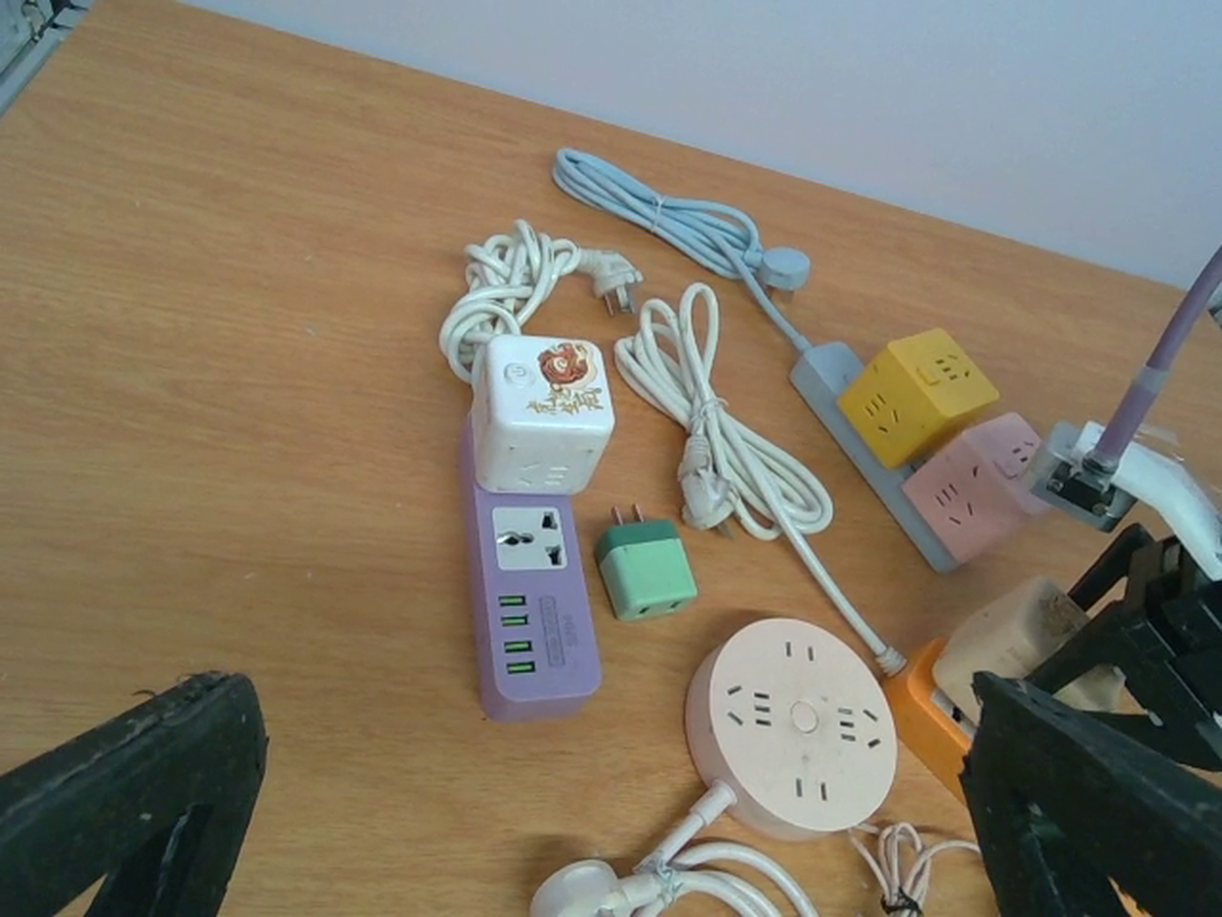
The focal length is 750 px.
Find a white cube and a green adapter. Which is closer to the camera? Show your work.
White cube: at (541, 411), depth: about 33.1 cm
Green adapter: at (638, 554), depth: about 38.2 cm
Depths: 33.1 < 38.2
Closer: white cube
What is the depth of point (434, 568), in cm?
37.1
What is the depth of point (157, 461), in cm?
35.7
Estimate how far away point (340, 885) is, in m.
0.285
